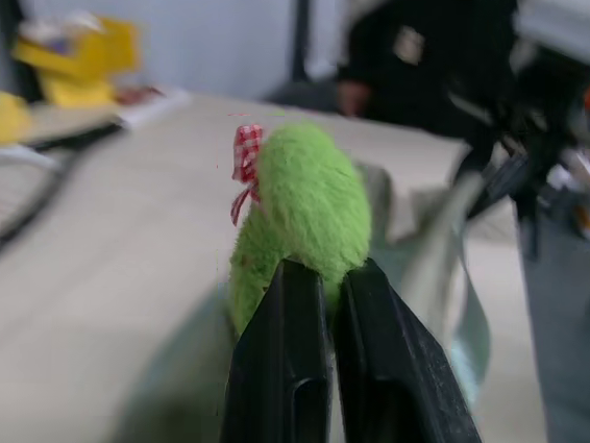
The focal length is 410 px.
[INFO] more remote of the green plush keychain located at x=305, y=217 and point x=131, y=429: point x=131, y=429
[INFO] point x=409, y=327 z-depth (millimeters): 69
[INFO] point x=369, y=341 depth (millimeters): 65
